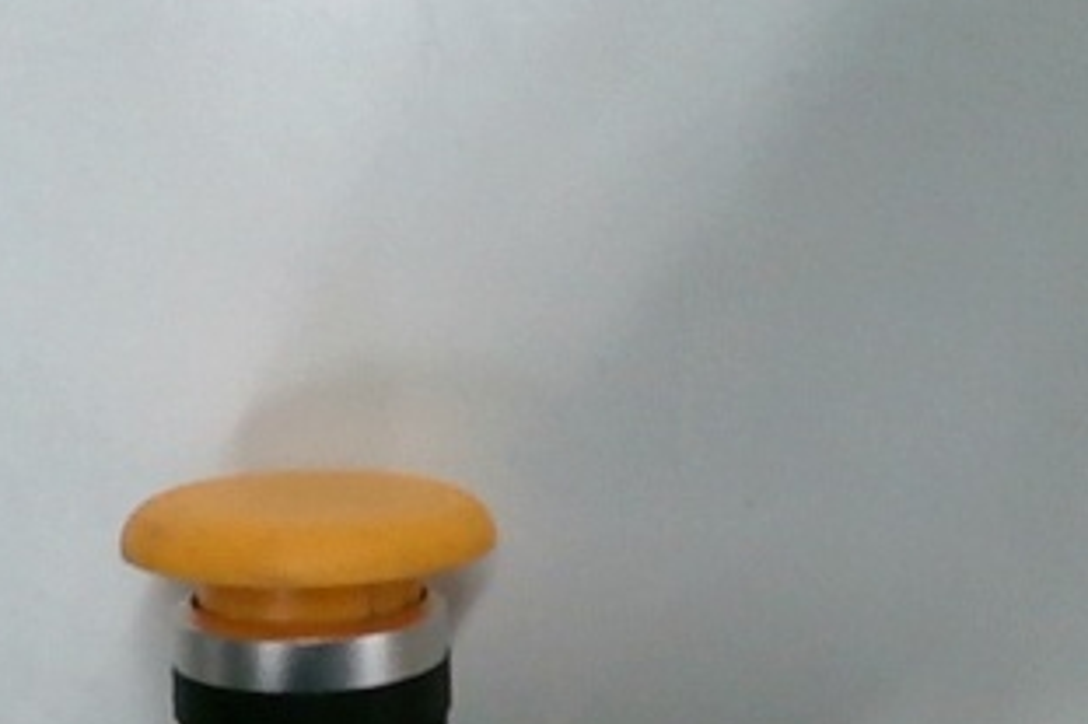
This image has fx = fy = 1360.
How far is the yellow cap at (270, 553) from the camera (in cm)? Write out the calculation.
Actual size ≈ 3.7 cm
Opposite edges: (127, 559), (491, 545)
Size in the image = √((491 - 127)² + (559 - 545)²) = 364 px
Distance = focal length · actual size / size in the image = 1360 · 3.7 / 364 = 13.8 cm
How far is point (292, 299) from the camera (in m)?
0.164
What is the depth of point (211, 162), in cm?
16.2
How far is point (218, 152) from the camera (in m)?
0.161
